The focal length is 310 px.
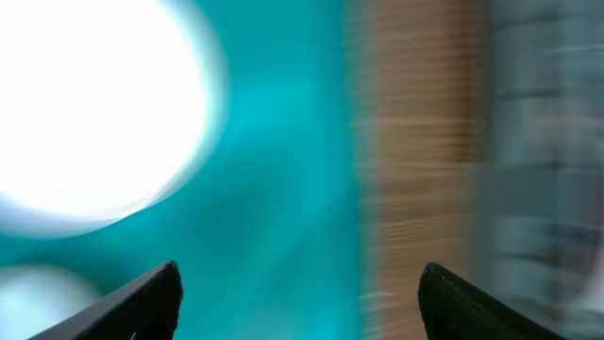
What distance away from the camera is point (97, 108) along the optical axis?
22.6 cm

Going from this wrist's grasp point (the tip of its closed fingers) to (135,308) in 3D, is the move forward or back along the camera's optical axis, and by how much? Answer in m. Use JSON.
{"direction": "back", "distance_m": 0.024}

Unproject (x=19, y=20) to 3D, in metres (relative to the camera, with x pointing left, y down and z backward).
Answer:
(0.198, -0.105, -0.215)

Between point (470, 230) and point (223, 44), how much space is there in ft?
0.867

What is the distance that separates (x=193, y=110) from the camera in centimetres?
22.8

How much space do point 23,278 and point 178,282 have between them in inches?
8.60

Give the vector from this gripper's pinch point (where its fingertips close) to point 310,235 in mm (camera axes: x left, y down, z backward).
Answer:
(-10, 21, -159)

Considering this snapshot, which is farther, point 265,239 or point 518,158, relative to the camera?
point 518,158

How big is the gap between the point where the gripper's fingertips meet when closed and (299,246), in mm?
161

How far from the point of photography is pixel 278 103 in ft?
0.805

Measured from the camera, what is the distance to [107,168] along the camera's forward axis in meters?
0.229

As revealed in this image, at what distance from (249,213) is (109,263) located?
0.377 feet

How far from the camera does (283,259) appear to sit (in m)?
0.252

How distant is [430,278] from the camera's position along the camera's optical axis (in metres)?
0.089

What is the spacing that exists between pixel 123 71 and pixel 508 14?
0.324 m

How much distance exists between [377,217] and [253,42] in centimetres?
17.6

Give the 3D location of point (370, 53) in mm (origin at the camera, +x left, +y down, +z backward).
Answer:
(-59, -96, -255)

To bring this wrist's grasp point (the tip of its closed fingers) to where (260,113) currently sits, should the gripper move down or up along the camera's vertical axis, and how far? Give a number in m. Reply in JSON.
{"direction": "up", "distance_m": 0.078}

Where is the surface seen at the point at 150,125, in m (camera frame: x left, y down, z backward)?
(0.112, -0.033, -0.230)

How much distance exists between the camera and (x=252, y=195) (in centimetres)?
24.6

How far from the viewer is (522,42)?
0.885 ft

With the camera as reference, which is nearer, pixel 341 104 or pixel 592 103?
pixel 341 104

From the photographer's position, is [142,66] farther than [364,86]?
No

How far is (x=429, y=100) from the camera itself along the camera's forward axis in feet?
0.864

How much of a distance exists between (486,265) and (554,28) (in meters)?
0.221
